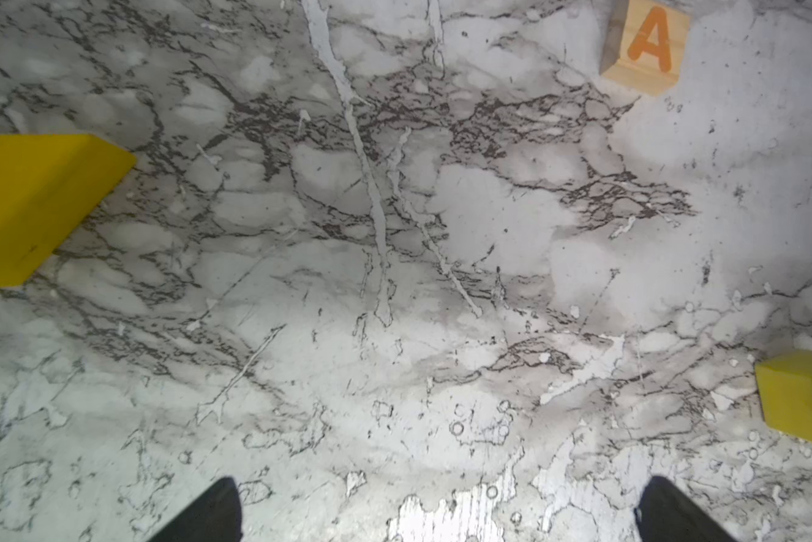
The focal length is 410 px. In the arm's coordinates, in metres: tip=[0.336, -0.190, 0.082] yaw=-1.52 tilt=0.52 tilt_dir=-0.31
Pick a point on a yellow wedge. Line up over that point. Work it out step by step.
Yellow wedge: pixel (10, 209)
Spot straight below the gripper: (395, 402)
Gap right in the image ≈ -0.117 m
Gap up in the image ≈ 0.068 m
Image right, in the arm's axes = (cos(yaw), sin(yaw)) = (cos(-1.52), sin(-1.52)) = (0.051, -0.999)
Image up, in the arm's axes = (-sin(yaw), cos(yaw)) = (0.999, 0.051)
Move = gap right × image right + gap up × image up = -0.117 × (0.051, -0.999) + 0.068 × (0.999, 0.051) = (0.062, 0.120) m
New position = tip + move = (0.336, -0.190) + (0.062, 0.120) = (0.398, -0.070) m
Distance to move = √(0.062² + 0.120²) = 0.135 m
Lined up to begin with (within 0.02 m)? 0.135 ≥ 0.02, so no
